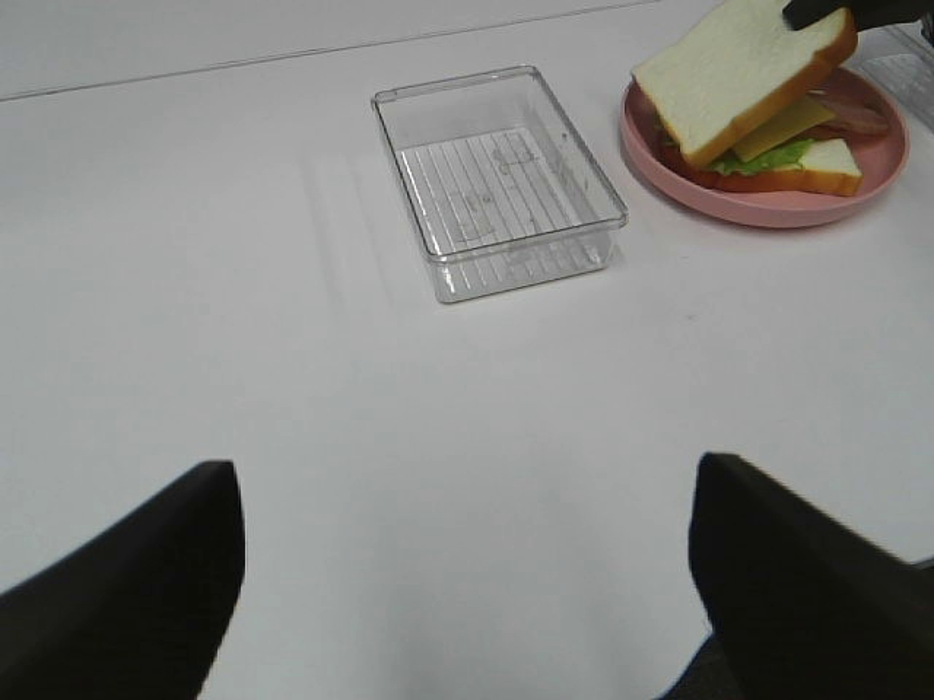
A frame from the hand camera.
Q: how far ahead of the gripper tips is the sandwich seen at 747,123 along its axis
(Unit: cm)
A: Still 39.4 cm.
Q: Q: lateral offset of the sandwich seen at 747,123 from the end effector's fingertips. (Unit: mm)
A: Roughly 195 mm to the right.
